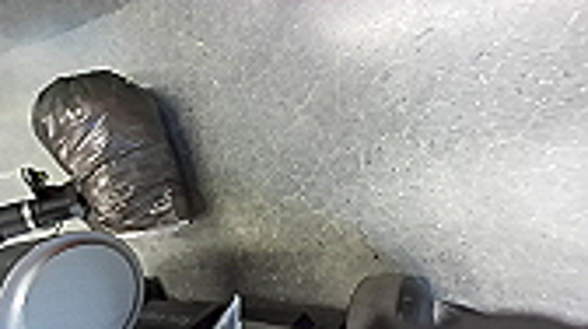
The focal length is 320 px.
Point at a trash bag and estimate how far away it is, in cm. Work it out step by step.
Location: (99, 127)
Edges: (80, 74), (136, 229)
Size in pixels = sqrt((136 - 80)^2 + (229 - 74)^2) = 165 px
Physical size: about 26.7 cm
Depth = focal length * physical size / size in pixels = 320 * 26.7 / 165 = 51.8 cm
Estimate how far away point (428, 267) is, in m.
0.391
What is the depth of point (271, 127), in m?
0.492
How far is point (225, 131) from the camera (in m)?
0.545
